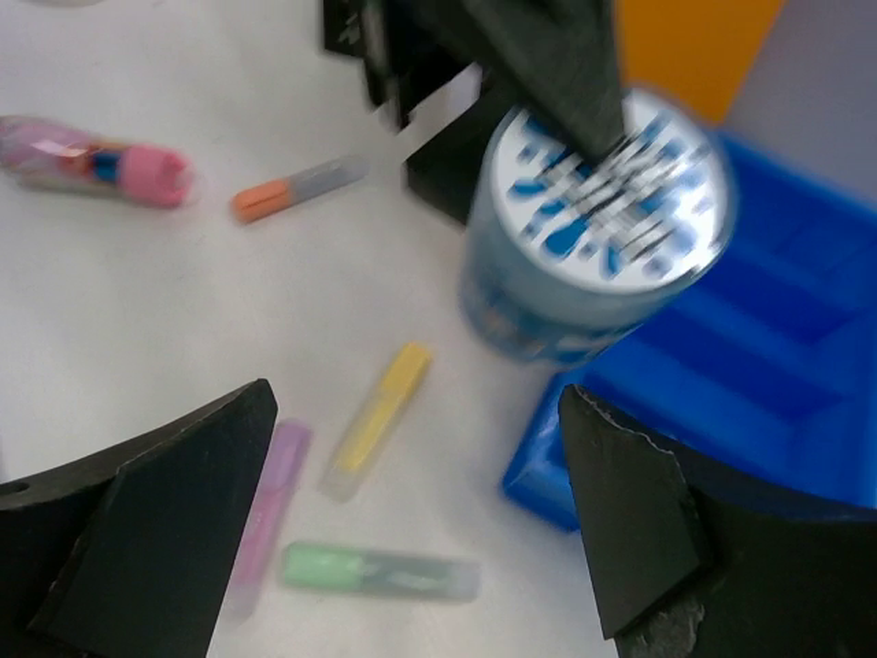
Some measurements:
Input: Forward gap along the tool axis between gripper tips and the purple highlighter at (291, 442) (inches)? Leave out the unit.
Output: 3.3
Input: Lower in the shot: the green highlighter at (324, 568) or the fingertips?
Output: the green highlighter at (324, 568)
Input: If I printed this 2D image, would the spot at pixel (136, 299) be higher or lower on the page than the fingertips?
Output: higher
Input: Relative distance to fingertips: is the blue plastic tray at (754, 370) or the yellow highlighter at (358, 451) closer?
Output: yellow highlighter
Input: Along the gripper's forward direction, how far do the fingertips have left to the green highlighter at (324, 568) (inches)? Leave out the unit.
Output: 0.4
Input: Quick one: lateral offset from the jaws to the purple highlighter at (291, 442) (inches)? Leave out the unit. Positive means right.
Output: -3.5
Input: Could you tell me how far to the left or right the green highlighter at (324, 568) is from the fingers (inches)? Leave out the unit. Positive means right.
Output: -2.4
